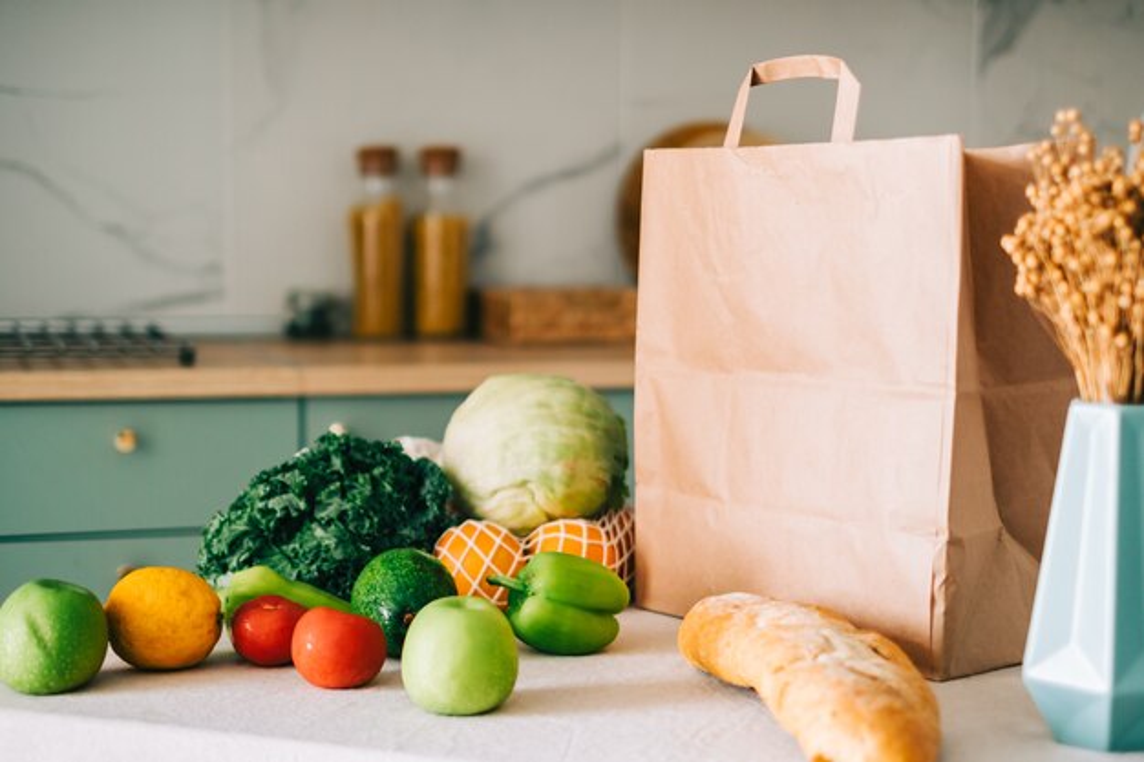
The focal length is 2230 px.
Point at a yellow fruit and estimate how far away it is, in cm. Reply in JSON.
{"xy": [163, 618], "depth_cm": 149.3}
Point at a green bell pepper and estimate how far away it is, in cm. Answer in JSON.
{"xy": [565, 603], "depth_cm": 154.7}
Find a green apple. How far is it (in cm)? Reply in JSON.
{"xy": [459, 656], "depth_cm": 140.5}
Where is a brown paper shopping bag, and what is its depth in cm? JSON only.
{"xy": [845, 386], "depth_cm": 151.8}
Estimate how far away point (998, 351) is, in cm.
149.4
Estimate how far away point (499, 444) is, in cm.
173.9
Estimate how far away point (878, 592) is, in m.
1.515
